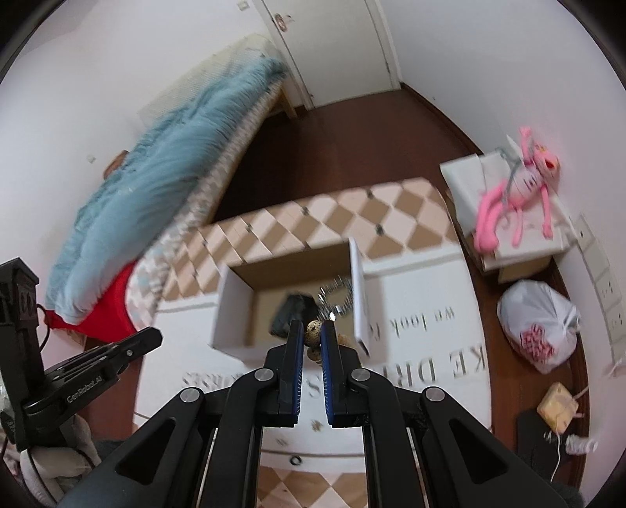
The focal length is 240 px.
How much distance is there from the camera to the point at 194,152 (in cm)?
63.9

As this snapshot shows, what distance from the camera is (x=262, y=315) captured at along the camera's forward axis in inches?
13.59

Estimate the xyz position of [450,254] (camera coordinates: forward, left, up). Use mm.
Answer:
(292, -191, 15)

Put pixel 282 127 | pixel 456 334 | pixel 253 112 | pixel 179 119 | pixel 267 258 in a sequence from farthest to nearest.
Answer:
pixel 282 127, pixel 179 119, pixel 253 112, pixel 267 258, pixel 456 334

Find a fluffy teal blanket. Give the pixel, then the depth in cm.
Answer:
[157, 175], 54.8 cm

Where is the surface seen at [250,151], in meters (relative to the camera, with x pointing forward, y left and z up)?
(1.809, 0.500, 0.958)

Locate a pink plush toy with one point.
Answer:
(516, 199)

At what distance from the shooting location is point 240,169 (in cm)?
167.2

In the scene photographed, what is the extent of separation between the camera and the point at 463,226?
660 millimetres

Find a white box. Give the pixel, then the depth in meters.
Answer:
(465, 184), 0.637 meters

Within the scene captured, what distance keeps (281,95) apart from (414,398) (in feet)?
7.589

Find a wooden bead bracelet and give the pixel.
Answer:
[314,331]

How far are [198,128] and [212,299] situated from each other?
0.659 metres

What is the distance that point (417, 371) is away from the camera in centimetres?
23.2

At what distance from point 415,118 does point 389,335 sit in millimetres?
1658

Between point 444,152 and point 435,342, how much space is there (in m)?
1.238

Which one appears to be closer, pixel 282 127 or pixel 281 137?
pixel 281 137

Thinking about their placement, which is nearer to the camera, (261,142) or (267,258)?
(267,258)

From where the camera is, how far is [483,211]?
545 millimetres

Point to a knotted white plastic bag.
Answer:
(536, 316)

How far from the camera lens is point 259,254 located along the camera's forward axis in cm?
41.8

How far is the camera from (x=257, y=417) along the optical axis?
59 millimetres
